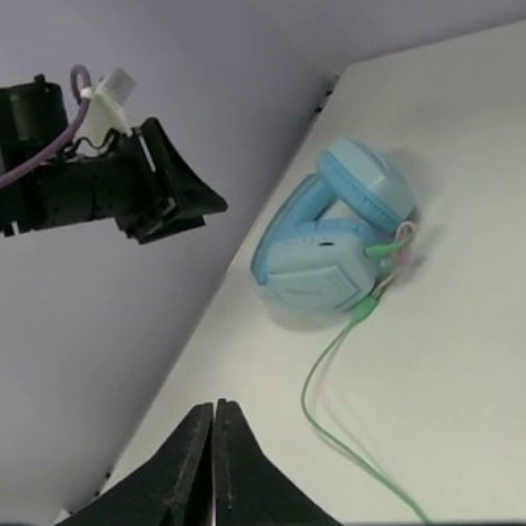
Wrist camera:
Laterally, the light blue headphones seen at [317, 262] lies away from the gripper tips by 3 in to the right.
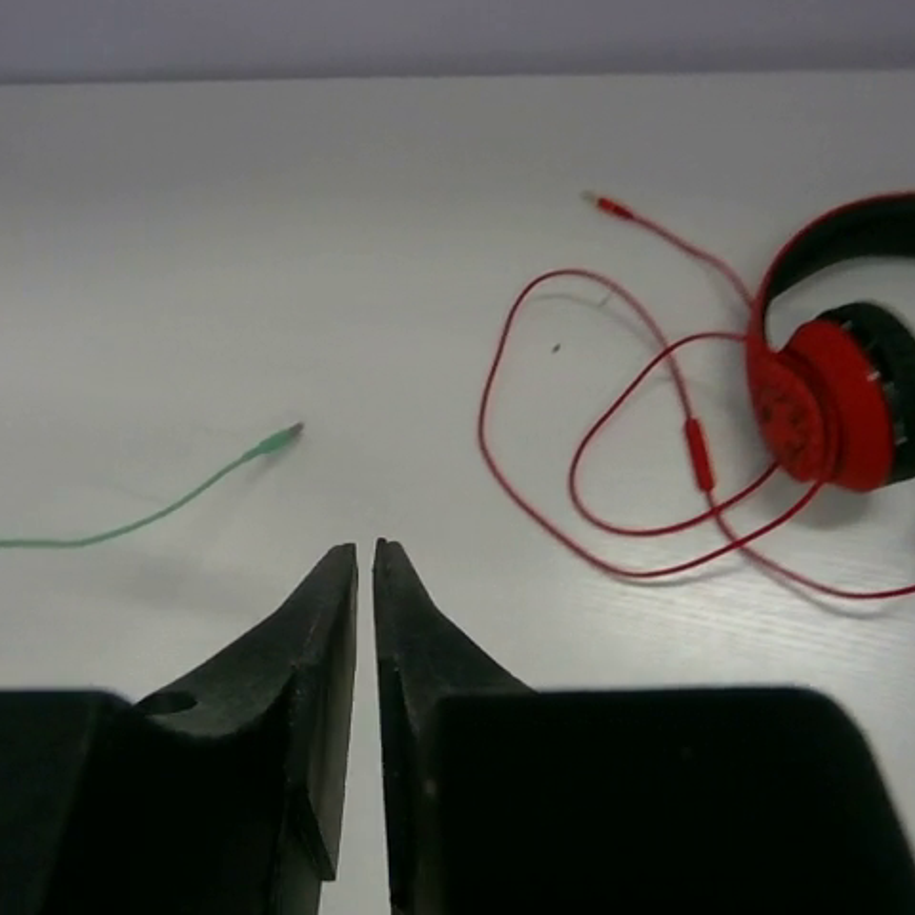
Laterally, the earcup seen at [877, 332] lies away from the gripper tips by 9 in to the right.
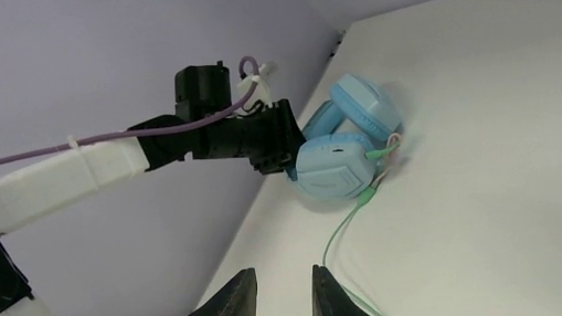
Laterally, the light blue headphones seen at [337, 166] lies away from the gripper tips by 2 in to the right.
